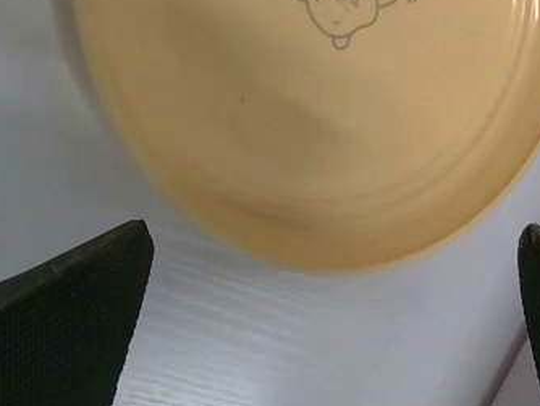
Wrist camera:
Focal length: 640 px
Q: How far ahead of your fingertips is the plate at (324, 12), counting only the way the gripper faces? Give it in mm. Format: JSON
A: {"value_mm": 102}
